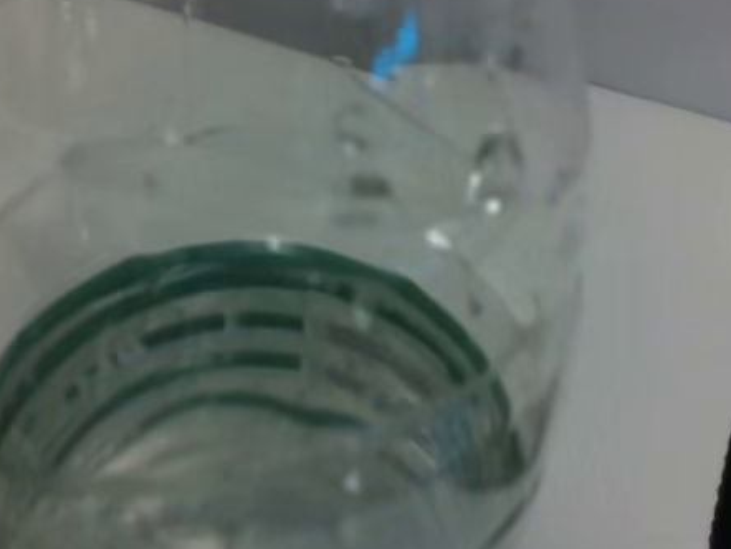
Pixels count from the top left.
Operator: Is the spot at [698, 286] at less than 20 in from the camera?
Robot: yes
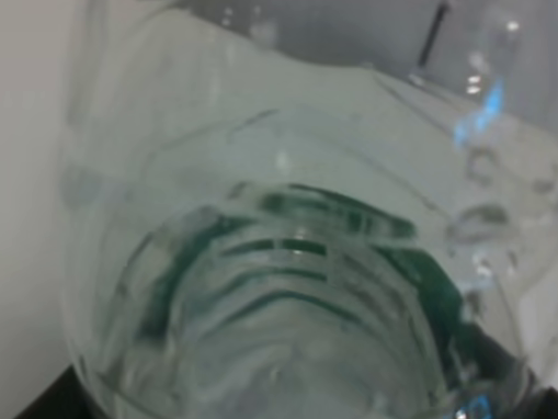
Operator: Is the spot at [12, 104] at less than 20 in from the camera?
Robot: yes
